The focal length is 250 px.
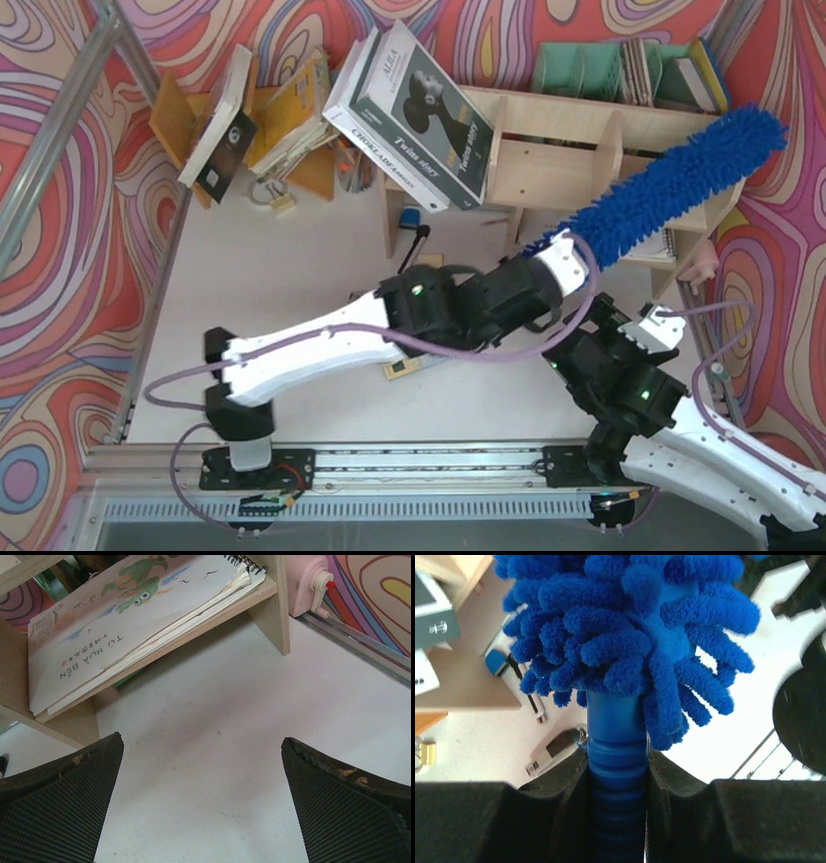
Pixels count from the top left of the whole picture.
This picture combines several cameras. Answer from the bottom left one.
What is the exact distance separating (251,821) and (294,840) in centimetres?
4.8

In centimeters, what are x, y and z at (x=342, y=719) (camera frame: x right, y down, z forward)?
(16.7, 1.0, 30.7)

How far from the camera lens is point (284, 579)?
0.880 feet

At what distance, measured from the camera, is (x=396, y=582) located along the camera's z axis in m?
0.305

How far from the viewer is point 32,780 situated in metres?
0.079

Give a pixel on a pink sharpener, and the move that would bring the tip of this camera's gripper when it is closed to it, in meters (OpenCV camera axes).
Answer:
(311, 583), offset (0.155, -0.201, 0.214)

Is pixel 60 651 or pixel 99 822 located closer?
pixel 99 822

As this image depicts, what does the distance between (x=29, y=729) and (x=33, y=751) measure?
55 mm

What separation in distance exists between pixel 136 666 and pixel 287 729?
0.199m

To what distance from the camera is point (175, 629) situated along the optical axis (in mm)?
273

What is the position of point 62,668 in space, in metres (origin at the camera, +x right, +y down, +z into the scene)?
(-0.165, -0.050, 0.292)

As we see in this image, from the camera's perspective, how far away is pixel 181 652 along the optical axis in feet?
1.449

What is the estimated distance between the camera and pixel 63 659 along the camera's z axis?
30.0 centimetres

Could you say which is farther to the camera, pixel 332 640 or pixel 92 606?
pixel 332 640

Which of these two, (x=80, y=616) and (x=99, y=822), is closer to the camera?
(x=99, y=822)

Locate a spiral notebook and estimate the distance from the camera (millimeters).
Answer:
[135,626], 283 millimeters

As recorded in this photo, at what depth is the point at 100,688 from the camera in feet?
0.945

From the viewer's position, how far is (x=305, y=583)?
0.365 m

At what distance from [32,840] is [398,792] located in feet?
0.342
